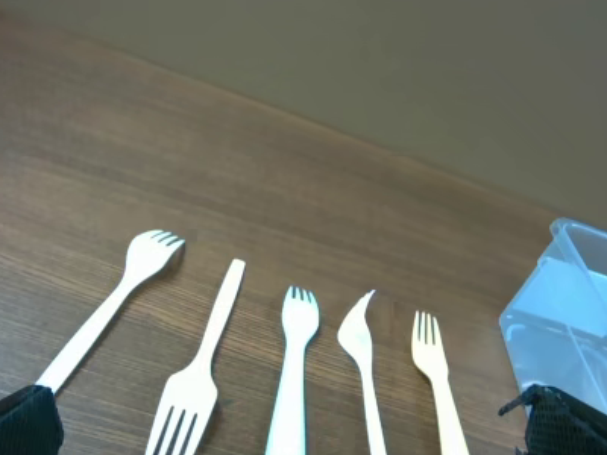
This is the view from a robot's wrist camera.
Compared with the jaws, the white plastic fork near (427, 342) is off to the right.
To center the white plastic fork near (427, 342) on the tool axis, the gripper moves 9.6 cm to the right and 15.5 cm down.
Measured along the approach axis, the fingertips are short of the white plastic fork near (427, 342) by 21.8 cm.
